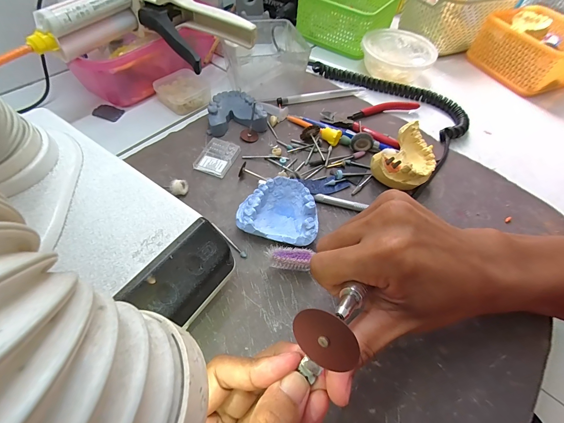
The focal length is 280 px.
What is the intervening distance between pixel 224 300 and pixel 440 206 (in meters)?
0.233

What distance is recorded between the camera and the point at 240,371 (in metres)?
0.141

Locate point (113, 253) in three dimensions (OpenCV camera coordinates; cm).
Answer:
(-9.9, 2.5, 16.4)

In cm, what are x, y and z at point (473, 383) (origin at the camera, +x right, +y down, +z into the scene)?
(13.6, 12.2, 20.0)

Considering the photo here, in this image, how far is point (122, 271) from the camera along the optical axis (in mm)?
159

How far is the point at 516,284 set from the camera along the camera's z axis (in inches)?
7.03

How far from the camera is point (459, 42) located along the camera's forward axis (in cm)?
45.3

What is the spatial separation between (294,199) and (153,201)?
121mm

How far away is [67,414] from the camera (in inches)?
2.19

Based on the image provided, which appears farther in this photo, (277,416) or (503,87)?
(503,87)

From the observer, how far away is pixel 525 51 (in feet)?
1.302

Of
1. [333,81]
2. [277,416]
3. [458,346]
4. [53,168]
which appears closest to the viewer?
[277,416]

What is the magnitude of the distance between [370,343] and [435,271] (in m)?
0.051

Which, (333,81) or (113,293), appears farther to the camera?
(333,81)

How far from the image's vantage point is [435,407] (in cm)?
19.1

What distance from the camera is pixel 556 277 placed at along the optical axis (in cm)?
19.0

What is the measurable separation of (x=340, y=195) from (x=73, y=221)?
0.222m

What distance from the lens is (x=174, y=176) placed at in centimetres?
28.7

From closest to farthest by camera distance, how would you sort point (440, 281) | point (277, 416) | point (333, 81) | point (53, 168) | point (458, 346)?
point (277, 416)
point (440, 281)
point (53, 168)
point (458, 346)
point (333, 81)

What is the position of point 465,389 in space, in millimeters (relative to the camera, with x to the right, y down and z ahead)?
(129, 125, 198)

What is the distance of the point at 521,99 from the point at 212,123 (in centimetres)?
44.9

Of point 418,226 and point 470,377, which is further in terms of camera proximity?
point 470,377

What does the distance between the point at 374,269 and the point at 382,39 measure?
0.402m
